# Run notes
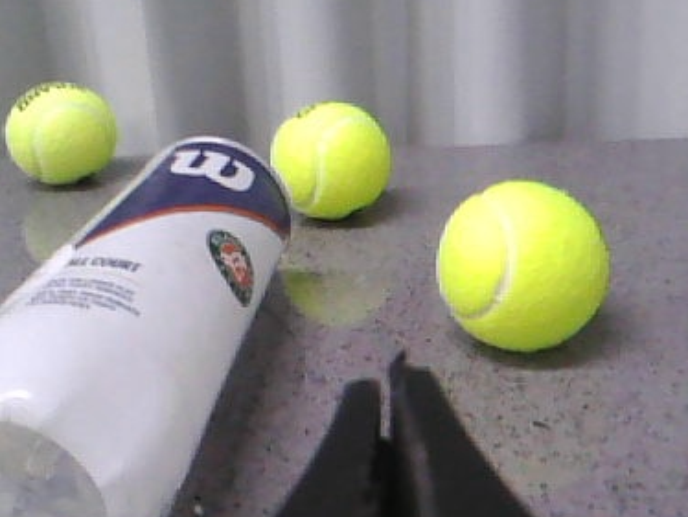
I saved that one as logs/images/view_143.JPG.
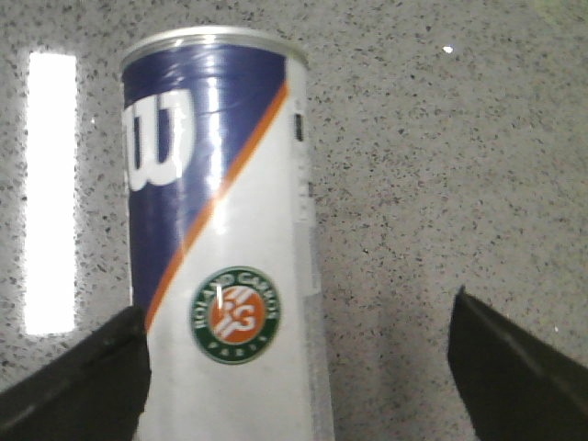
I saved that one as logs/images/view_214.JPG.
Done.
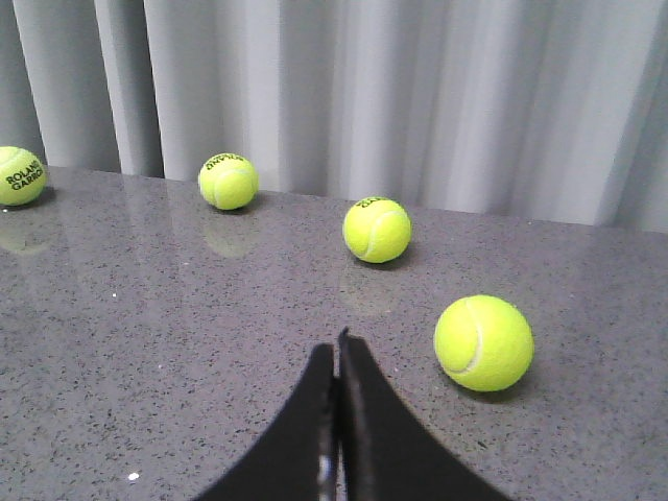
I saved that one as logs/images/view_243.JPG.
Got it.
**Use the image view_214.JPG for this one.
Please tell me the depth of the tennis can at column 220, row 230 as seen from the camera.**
About 0.118m.

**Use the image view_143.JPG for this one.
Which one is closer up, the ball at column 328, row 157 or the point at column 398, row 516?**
That would be the point at column 398, row 516.

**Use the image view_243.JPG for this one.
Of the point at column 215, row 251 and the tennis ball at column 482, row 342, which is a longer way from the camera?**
The point at column 215, row 251.

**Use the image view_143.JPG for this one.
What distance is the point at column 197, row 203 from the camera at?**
About 0.336m from the camera.

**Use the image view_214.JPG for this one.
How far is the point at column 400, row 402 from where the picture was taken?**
Depth: 0.235m.

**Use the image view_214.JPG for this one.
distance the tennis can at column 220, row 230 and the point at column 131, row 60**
About 0.053m apart.

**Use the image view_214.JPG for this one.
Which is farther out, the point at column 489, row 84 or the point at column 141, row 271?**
The point at column 489, row 84 is farther.

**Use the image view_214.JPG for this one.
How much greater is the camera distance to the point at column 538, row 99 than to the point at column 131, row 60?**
The point at column 538, row 99 is 0.155m farther back.

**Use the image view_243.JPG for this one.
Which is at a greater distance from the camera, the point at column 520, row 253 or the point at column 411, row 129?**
That would be the point at column 411, row 129.

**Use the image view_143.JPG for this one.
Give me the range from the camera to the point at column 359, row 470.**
About 0.090m.

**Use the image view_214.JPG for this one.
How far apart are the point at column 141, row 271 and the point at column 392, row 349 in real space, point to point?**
Roughly 0.158m in a straight line.

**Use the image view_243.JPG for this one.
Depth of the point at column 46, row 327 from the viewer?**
It's roughly 0.418m from the lens.

